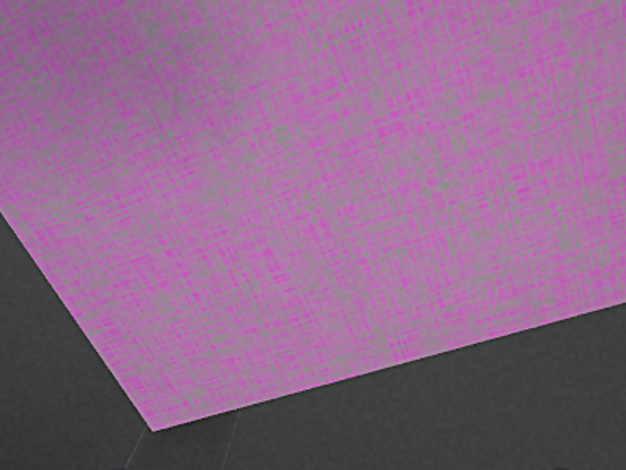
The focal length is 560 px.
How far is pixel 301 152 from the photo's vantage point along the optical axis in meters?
0.357

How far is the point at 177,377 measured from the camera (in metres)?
0.441

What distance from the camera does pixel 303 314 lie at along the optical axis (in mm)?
405

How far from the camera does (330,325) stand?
407 mm

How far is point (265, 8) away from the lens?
0.326 m

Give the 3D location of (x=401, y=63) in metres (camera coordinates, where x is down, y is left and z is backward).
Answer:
(-0.099, -0.052, -0.330)

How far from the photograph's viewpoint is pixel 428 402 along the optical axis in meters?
1.178

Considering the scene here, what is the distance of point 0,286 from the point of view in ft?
3.817

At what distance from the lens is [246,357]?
16.76 inches

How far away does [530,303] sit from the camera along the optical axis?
15.09 inches
